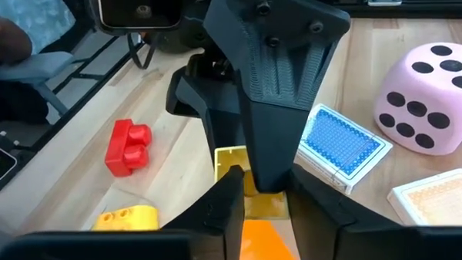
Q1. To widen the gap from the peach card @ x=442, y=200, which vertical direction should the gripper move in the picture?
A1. up

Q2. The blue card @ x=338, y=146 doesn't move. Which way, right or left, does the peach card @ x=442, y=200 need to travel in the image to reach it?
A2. left

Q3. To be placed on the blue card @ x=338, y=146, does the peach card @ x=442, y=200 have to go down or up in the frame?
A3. up

